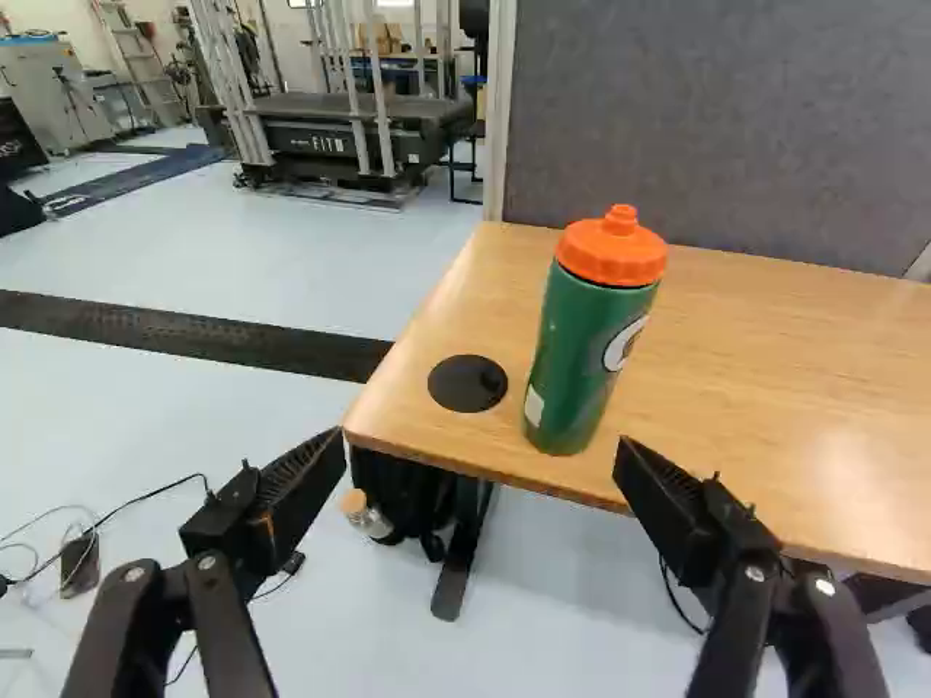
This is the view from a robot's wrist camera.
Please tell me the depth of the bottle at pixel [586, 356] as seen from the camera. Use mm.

Somewhere near 232 millimeters.

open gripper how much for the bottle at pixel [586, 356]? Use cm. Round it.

Just about 6 centimeters.

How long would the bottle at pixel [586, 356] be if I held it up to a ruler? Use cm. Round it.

I'd say 20 centimeters.

